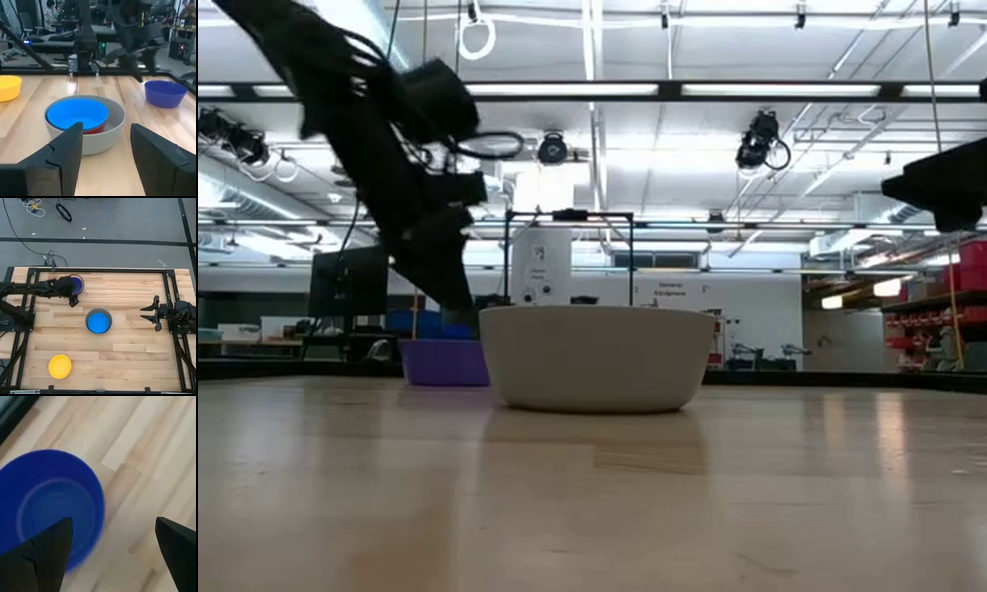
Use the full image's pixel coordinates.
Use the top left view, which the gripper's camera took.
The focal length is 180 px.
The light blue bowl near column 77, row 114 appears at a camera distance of 40.8 cm.
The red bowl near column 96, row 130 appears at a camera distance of 31.2 cm.
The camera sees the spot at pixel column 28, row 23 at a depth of 414.2 cm.
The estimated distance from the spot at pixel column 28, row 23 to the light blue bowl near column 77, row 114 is 444.3 cm.
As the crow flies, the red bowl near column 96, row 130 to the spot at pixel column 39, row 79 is 45.1 cm.
